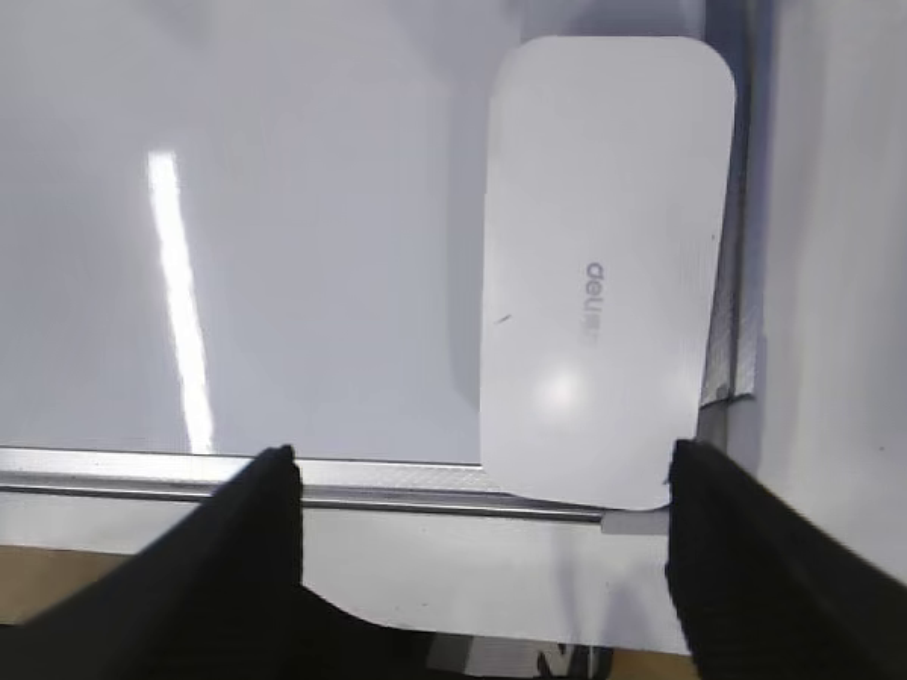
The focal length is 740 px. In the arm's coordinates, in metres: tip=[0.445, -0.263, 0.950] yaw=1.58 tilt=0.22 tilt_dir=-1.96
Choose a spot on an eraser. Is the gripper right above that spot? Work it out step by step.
Eraser: pixel (606, 288)
Going straight down, the gripper lands at: (542, 315)
Offset right in the image ~ 0.017 m
Offset up in the image ~ 0.008 m
Image right, in the arm's axes = (cos(yaw), sin(yaw)) = (cos(1.58), sin(1.58)) = (-0.009, 1.000)
Image up, in the arm's axes = (-sin(yaw), cos(yaw)) = (-1.000, -0.009)
Move = offset right * image right + offset up * image up = 0.017 * (-0.009, 1.000) + 0.008 * (-1.000, -0.009) = (-0.008, 0.017) m
Goal = tip + move = (0.445, -0.263) + (-0.008, 0.017) = (0.437, -0.246) m
Length of the move = sqrt((-0.008)**2 + 0.017**2) = 0.019 m
Lined up (within 0.02 m)? 0.019 < 0.02, so yes
